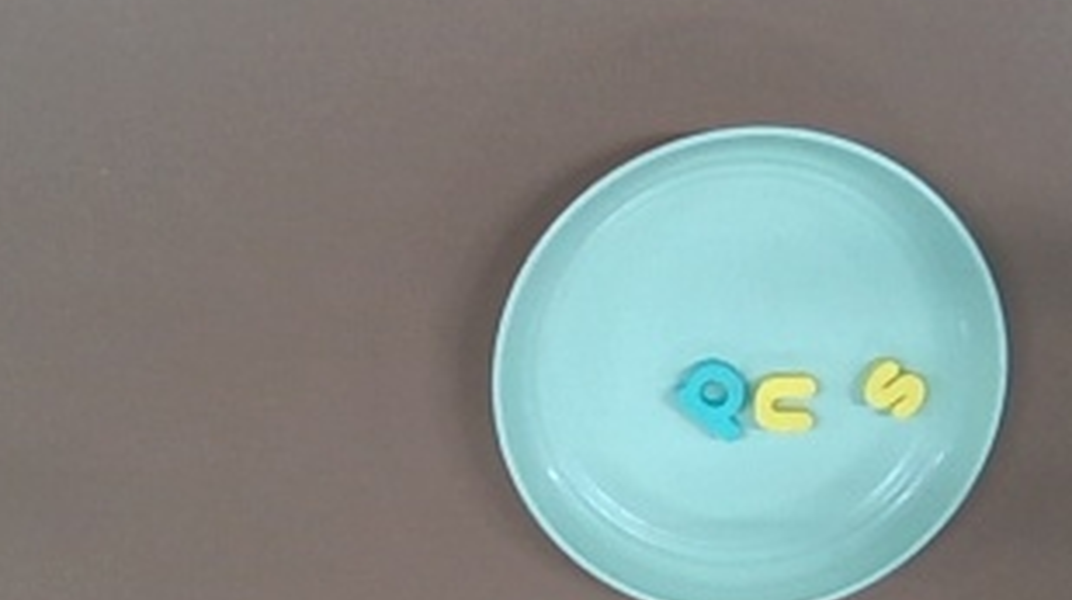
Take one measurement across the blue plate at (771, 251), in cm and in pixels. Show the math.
Real size ~ 19.7 cm
Opposite edges: (494, 372), (1004, 372)
Size in the image = 1004 - 494 = 510 px
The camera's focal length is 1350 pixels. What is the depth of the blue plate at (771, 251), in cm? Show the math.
Depth = focal length * real size / size in the image = 1350 * 19.7 / 510 = 52.1 cm
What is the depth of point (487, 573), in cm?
57.1
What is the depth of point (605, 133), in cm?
50.7
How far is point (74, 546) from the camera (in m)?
0.564
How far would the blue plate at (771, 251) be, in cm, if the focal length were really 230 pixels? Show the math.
Depth = focal length * real size / size in the image = 230 * 19.7 / 510 = 8.9 cm
